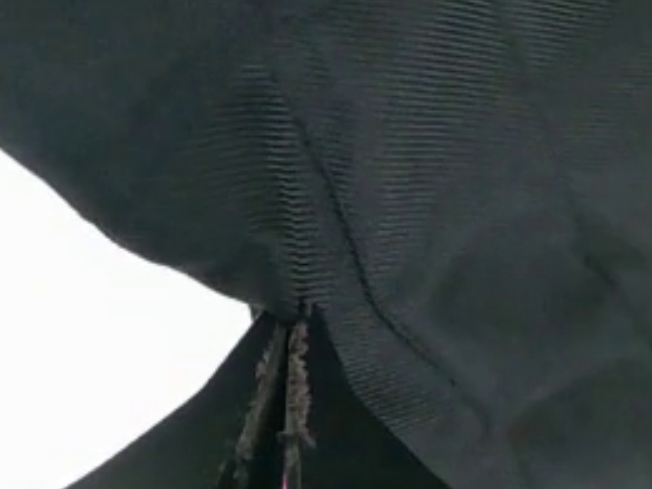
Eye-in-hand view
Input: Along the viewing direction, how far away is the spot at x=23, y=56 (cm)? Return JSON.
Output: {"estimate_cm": 19}
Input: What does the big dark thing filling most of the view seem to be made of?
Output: It seems to be made of woven cloth with a fine ribbed texture.
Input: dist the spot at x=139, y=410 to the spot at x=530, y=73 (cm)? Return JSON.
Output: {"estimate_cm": 13}
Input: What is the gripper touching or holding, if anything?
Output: Dark ribbed fabric
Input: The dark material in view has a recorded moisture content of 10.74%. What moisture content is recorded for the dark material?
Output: Its recorded moisture content is 10.74%.
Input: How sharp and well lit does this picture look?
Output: The picture is rather soft and dark over most of the frame, with a very bright white area at the left.
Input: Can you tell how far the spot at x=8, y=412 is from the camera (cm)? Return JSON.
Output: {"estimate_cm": 23}
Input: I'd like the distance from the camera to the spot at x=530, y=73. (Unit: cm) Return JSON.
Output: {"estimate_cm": 24}
